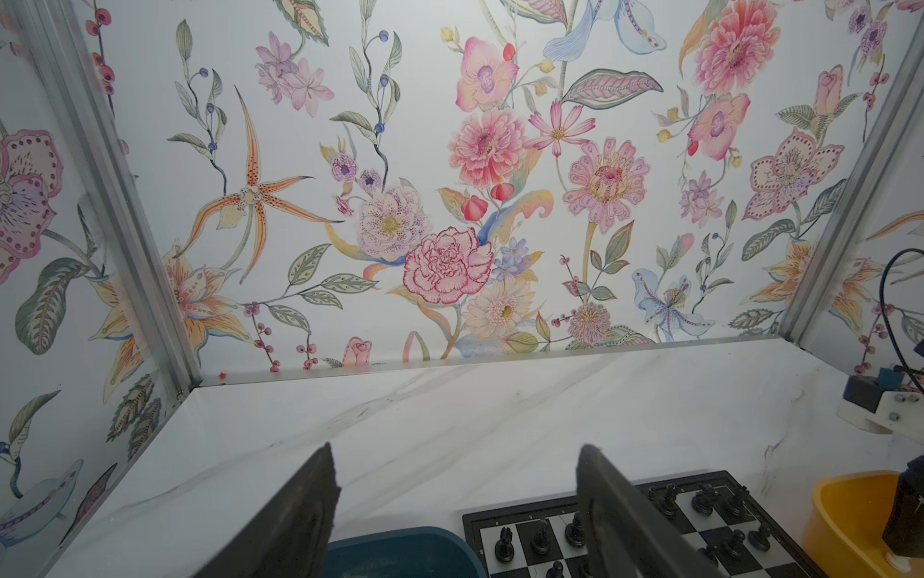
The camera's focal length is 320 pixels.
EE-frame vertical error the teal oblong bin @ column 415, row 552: Down: 9.1 in.
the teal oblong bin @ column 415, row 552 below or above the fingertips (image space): Below.
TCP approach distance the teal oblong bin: 3.6 in.
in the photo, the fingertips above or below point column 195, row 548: Above.
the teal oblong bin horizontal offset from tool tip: Left: 1.3 in.
